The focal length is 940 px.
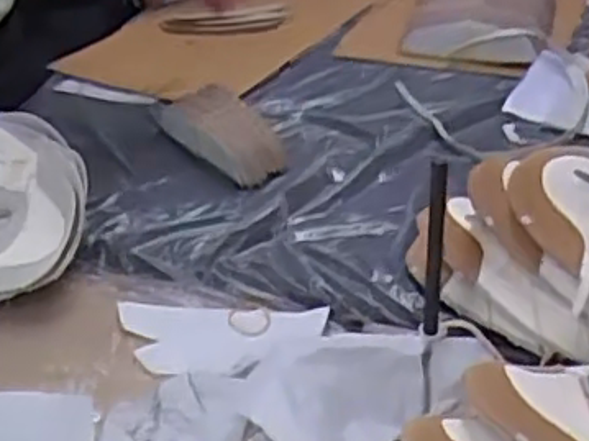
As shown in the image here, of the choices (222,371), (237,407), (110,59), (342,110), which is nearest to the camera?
(237,407)

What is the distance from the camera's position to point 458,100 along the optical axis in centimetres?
109.1

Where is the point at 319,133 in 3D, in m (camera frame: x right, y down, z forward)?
(0.027, -0.096, 1.046)

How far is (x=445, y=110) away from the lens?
104.9 cm

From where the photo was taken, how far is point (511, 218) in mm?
713

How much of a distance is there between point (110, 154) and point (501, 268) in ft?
1.551

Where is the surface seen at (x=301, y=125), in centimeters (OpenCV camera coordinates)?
(0.7, -10.7, 106.7)

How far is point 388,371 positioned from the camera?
0.665 meters

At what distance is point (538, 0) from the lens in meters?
1.305

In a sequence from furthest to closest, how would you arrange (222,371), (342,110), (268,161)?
(342,110), (268,161), (222,371)

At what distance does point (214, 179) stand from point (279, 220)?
106mm

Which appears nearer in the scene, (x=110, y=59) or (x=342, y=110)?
(x=342, y=110)

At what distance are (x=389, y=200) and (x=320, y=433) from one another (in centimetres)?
36.6

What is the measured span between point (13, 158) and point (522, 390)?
1.781 ft

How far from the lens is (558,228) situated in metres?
0.713

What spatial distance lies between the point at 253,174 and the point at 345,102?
19.2 cm

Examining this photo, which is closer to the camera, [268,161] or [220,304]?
[220,304]

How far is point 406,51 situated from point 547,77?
0.174 meters

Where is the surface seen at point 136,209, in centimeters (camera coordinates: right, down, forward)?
(-15.7, -1.1, 92.7)

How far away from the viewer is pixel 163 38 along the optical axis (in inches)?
52.56

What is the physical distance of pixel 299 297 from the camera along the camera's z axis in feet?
2.699

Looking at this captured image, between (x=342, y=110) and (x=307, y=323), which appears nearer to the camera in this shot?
(x=307, y=323)

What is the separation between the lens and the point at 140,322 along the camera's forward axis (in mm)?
843
